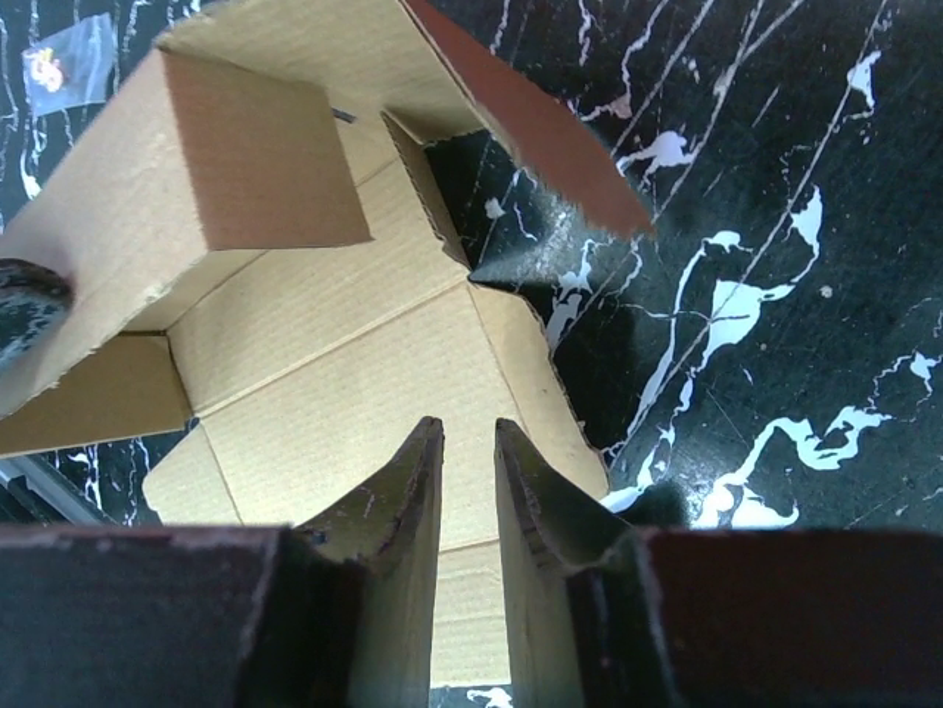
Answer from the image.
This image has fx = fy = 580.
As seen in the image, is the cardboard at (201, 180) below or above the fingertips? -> above
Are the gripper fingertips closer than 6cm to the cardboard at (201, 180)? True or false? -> false
